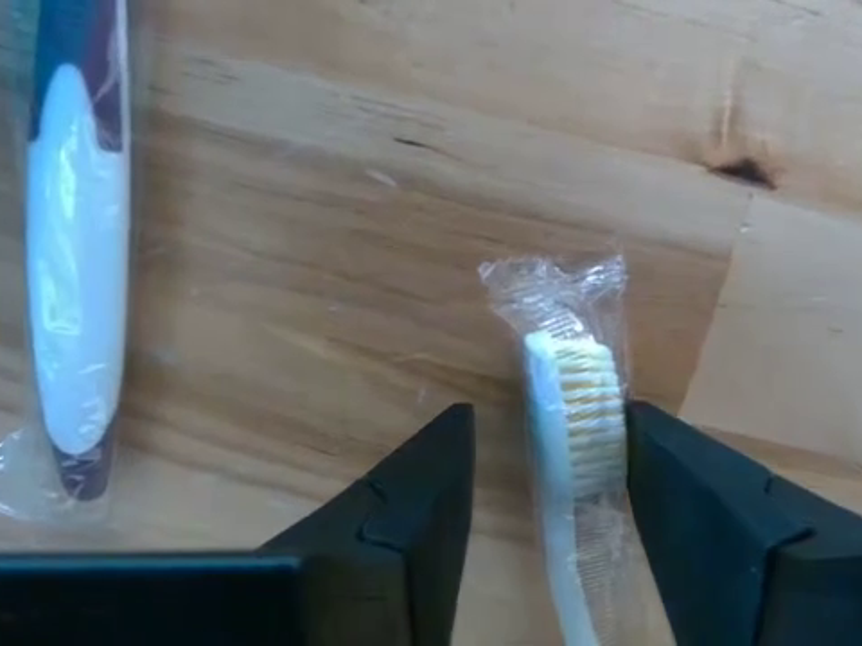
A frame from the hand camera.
Operator: To pass between the blue-and-white toothbrush at <74, 270> and the white toothbrush at <571, 422> without going around either, which side of the white toothbrush at <571, 422> should the fingers skim past, left or right?
Robot: left
Operator: Suppose the gripper picks items starting from the bottom of the frame and working up. Which of the white toothbrush at <571, 422> or the blue-and-white toothbrush at <74, 270> does it pick second?
Robot: the blue-and-white toothbrush
Operator: If I exchange the positions of the blue-and-white toothbrush at <74, 270> and the white toothbrush at <571, 422>, which way does the white toothbrush at <571, 422> travel in this photo, left or right?
Robot: left
